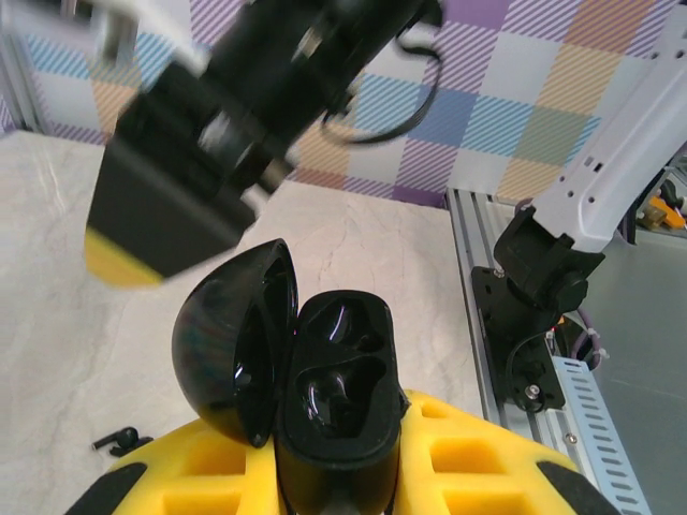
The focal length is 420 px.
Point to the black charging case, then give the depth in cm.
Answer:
[338,387], 7.5 cm

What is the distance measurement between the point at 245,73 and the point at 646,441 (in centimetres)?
48.6

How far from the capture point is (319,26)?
17.4 centimetres

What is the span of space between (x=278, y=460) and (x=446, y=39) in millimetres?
652

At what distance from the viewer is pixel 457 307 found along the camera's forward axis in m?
0.510

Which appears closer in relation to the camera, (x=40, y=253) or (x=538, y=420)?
(x=538, y=420)

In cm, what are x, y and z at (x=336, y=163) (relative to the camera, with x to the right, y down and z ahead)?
(-0.2, -16.6, 73.3)

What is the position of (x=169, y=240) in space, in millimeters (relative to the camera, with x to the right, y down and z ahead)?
(-66, -7, 166)

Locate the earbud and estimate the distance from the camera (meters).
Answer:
[119, 438], 0.329 meters

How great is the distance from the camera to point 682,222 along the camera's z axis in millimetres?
728

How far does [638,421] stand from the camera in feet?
1.389

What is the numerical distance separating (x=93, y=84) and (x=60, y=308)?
451 mm

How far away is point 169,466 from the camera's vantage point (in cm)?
6.1

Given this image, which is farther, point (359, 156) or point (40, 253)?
point (359, 156)

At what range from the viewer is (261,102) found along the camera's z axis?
0.178m

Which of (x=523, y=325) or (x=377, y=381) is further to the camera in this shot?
(x=523, y=325)

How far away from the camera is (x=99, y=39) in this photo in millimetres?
164

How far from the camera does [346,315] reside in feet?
0.309

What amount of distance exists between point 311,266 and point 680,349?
0.460 m
